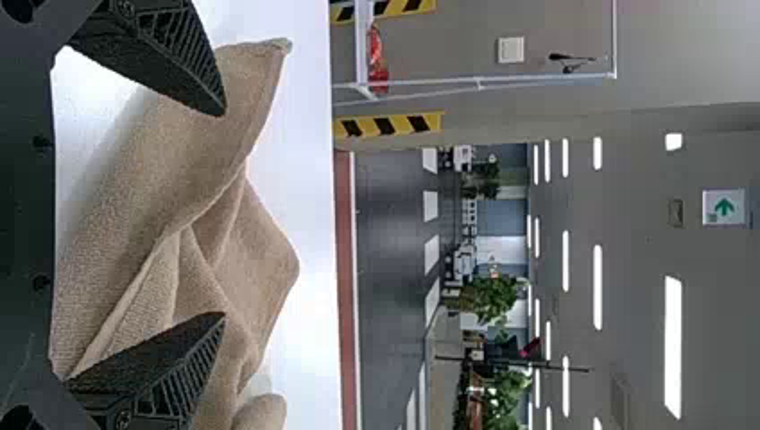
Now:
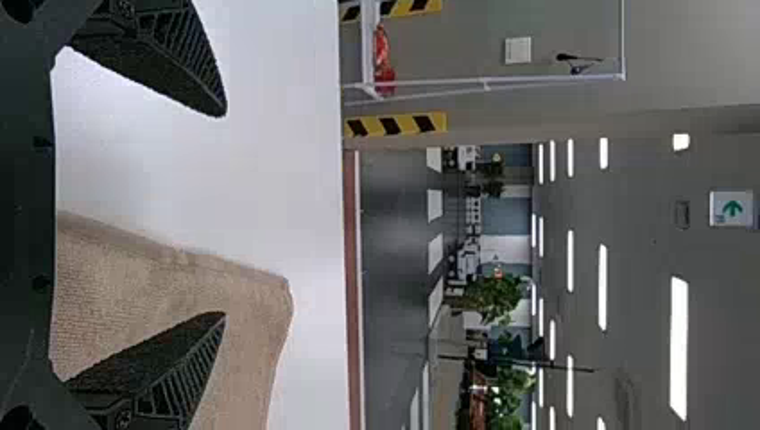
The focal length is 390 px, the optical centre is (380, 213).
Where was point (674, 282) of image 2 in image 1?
[668, 281]
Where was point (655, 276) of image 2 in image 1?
[650, 276]
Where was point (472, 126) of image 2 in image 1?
[466, 125]
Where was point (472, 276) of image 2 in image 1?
[468, 277]
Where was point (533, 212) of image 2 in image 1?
[529, 213]
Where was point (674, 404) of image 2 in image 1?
[669, 403]
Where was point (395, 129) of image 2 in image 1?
[389, 129]
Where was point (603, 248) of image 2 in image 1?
[598, 247]
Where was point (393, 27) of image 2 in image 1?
[387, 27]
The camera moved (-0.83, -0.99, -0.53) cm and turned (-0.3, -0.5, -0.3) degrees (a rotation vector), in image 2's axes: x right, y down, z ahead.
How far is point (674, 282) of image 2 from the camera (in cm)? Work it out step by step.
In image 1: (668, 281)
Lens distortion: small
Corrected for the turn = (668, 281) rotated by (0.3, 0.5, 0.3) degrees = (673, 281)
Disparity in x = 673 - 674 = -1 px, too small to triangulate
Depth by eye: about 353.4 cm
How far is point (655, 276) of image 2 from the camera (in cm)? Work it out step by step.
In image 1: (650, 276)
Lens distortion: small
Corrected for the turn = (650, 276) rotated by (0.3, 0.5, 0.3) degrees = (655, 276)
Disparity in x = 655 - 655 = 0 px, too small to triangulate
Depth by eye: about 399.9 cm
